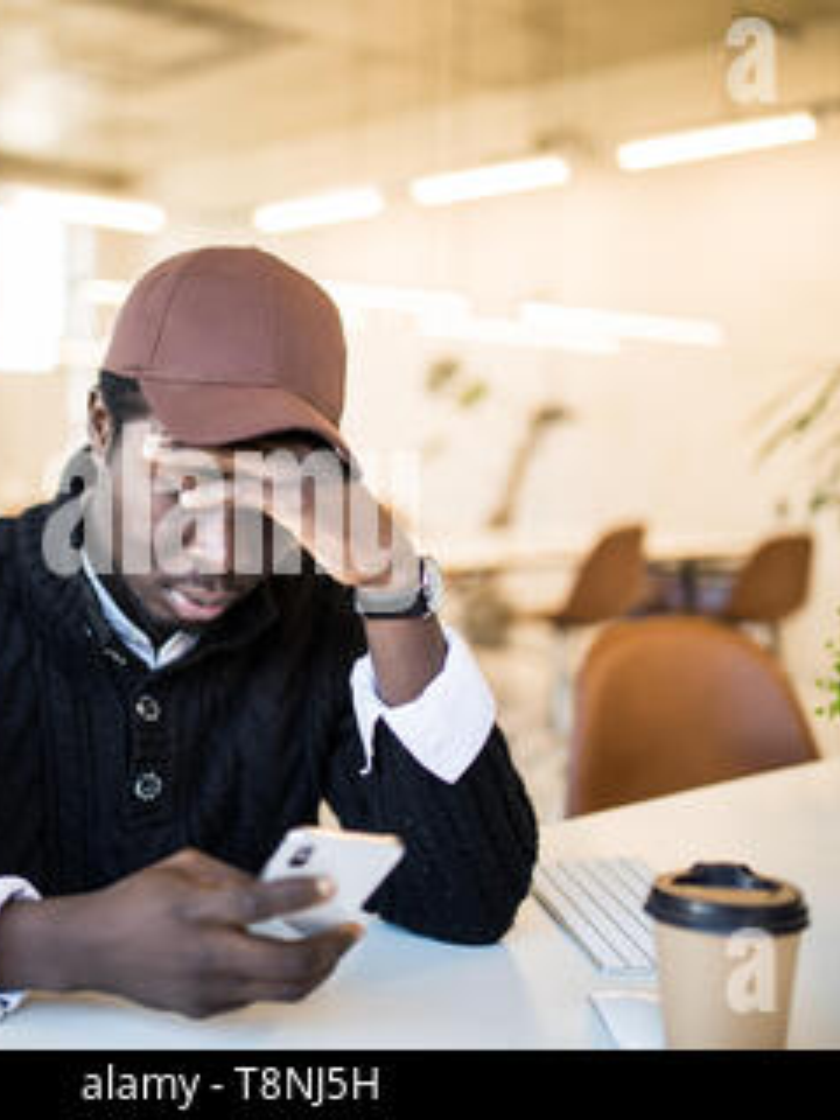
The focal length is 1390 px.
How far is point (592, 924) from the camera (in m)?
1.27
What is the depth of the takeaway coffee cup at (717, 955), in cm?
85.5
